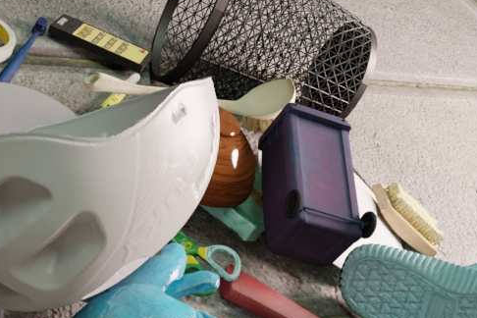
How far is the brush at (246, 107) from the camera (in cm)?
108.6
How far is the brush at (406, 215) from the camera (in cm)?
112.4
